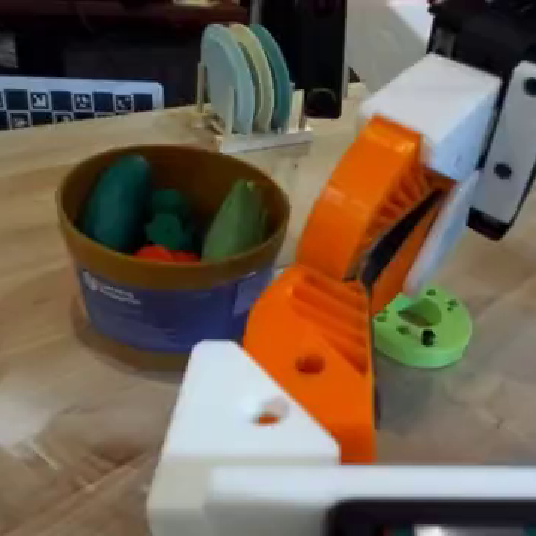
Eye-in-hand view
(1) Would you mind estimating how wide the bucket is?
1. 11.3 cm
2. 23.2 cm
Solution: 1
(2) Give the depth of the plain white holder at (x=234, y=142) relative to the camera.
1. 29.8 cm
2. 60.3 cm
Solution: 2
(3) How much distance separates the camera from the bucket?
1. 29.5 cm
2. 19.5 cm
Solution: 1
